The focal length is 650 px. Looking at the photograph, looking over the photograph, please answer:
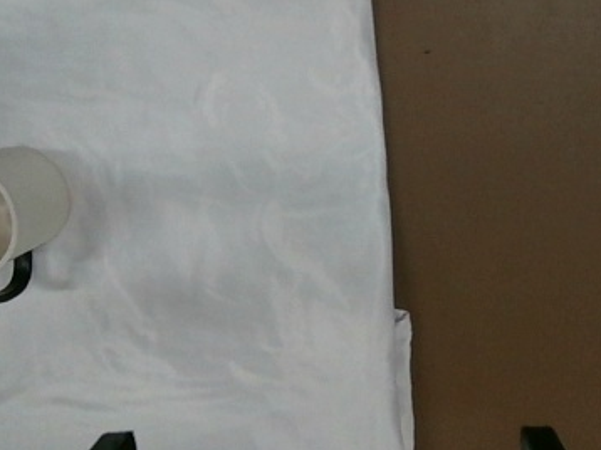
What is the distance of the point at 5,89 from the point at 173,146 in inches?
5.98

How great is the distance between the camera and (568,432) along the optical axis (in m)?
0.585

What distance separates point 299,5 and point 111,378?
14.73 inches

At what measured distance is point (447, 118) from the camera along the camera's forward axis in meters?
0.541

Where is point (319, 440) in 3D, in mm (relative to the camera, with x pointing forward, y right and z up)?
(599, 19, -196)

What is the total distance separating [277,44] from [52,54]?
19.2 cm

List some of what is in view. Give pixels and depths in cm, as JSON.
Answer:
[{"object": "cloth", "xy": [168, 19], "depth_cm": 55.1}]

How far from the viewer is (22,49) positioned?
0.574 metres

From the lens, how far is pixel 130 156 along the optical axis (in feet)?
1.900

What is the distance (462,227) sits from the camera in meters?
0.559

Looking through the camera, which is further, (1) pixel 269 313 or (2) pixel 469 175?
(1) pixel 269 313

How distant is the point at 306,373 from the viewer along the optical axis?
591 mm

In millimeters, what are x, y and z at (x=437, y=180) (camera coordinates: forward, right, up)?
(554, 119, 39)

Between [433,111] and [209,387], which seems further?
[209,387]

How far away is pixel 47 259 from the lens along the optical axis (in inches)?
23.78

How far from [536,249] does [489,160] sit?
90mm

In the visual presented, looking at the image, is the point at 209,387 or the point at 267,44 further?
the point at 209,387

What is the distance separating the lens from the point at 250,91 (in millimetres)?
555
